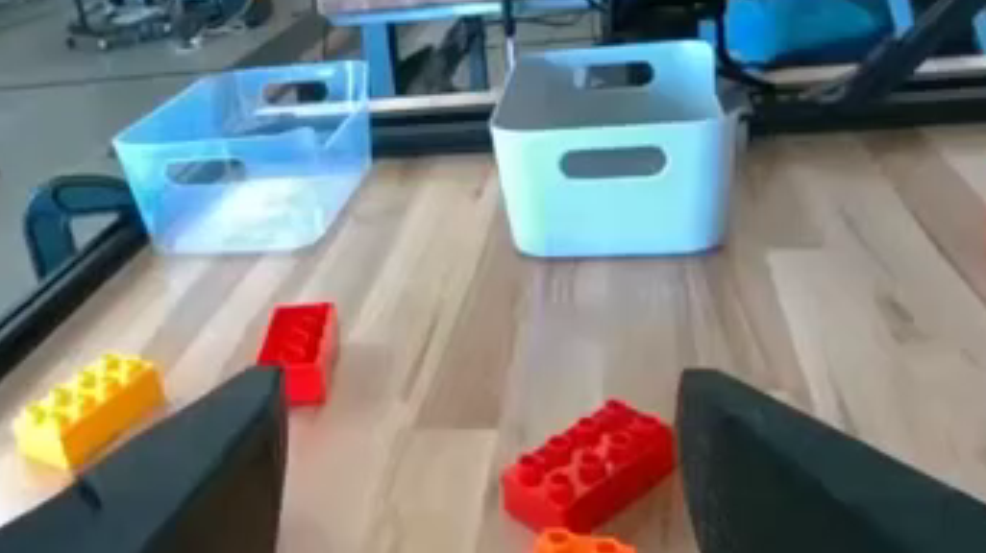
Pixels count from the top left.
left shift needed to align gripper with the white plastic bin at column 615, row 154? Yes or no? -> No
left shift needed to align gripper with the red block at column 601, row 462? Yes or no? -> No
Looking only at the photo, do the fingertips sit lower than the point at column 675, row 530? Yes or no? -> No
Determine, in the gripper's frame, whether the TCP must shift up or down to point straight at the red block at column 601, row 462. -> down
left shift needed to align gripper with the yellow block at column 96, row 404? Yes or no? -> Yes
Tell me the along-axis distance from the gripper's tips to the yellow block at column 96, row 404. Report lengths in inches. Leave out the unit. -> 11.1
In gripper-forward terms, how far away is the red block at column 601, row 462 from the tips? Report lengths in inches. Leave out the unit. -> 7.8
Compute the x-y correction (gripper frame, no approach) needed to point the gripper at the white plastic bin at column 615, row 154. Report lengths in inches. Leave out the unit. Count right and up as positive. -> 4.0, -2.8
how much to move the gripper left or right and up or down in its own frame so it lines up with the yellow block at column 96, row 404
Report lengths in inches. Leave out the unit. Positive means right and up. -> -6.2, -6.1
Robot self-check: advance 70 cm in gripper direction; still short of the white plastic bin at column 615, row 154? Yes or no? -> No
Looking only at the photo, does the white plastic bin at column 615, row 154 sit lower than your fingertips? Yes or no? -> No
